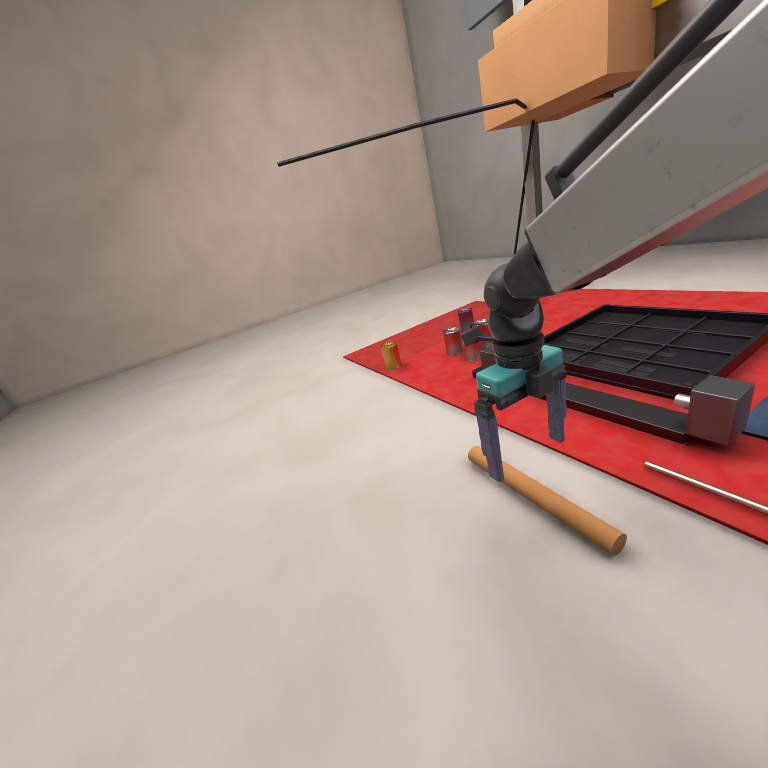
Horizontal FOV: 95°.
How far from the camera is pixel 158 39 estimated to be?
2199 millimetres

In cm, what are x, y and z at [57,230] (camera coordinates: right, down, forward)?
(-202.6, -95.3, 217.8)

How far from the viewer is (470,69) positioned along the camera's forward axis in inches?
102.50

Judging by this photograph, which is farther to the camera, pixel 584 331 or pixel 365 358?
pixel 365 358

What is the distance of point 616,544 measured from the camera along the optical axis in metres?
0.491

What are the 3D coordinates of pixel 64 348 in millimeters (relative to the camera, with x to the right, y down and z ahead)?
(-2121, -236, 2330)

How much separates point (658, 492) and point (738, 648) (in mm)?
224

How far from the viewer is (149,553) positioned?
739 mm

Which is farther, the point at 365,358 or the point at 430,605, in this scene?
the point at 365,358

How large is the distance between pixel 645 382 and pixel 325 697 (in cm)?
85.4

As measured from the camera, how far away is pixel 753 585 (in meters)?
0.429

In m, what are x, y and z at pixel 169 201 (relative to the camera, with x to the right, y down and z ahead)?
(-1.480, -1.259, 2.422)

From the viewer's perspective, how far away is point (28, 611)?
0.673 meters

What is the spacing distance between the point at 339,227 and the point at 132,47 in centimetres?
162.5

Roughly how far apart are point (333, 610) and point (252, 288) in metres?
2.731

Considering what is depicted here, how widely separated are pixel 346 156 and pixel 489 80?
1.673m

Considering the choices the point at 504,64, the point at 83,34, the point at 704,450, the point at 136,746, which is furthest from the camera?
the point at 83,34

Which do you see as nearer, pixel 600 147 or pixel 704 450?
pixel 704 450

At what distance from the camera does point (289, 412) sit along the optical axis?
3.965 ft

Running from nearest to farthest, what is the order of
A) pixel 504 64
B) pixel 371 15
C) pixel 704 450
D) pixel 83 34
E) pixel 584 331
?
pixel 704 450, pixel 584 331, pixel 504 64, pixel 83 34, pixel 371 15

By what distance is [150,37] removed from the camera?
217.9 centimetres

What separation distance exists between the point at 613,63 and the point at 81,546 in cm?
215.5

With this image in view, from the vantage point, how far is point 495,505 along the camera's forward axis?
24.95 inches
